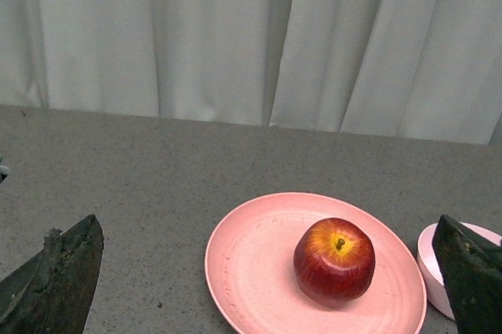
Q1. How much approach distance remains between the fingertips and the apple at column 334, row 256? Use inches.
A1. 7.7 in

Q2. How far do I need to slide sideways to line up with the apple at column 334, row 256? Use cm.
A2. right 9.1 cm

